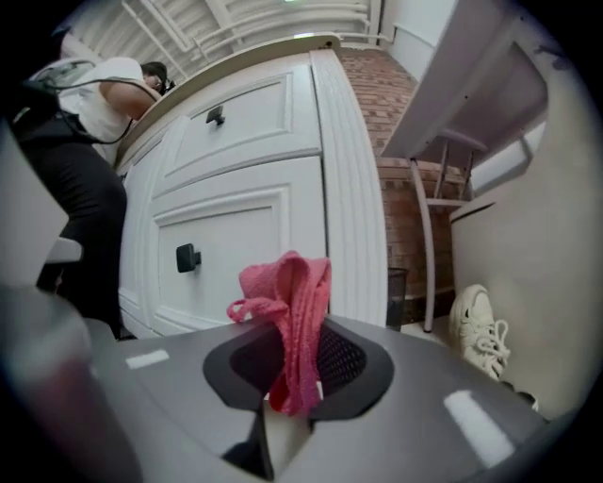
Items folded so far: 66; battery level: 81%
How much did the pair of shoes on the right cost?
I can't tell what the shoes cost from a photo.
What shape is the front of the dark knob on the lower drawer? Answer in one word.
Square
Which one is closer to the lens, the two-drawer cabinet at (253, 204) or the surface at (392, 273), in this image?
The two-drawer cabinet at (253, 204), I think.
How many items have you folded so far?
I have folded 66 items so far.
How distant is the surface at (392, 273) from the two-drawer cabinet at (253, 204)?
approx 37 centimetres
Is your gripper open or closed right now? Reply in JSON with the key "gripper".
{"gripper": "closed"}
